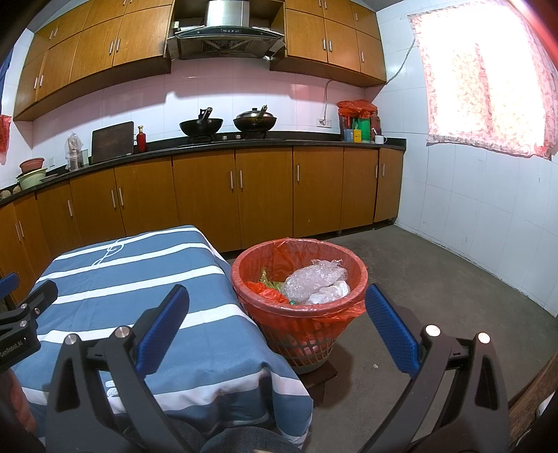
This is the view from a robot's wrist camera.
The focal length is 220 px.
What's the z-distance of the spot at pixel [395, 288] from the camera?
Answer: 1056 mm
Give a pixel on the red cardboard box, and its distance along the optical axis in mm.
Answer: No red cardboard box in view, so I can't say.
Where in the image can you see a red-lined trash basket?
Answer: [300, 313]
